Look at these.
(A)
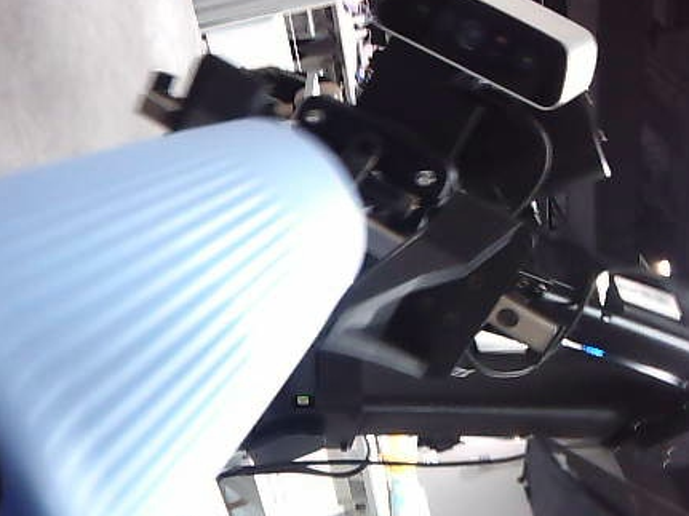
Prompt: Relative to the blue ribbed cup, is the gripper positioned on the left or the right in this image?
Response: Right.

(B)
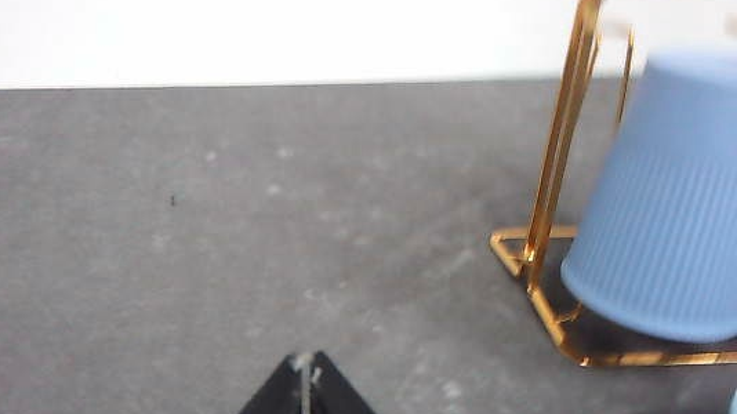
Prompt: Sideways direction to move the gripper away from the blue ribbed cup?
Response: Left.

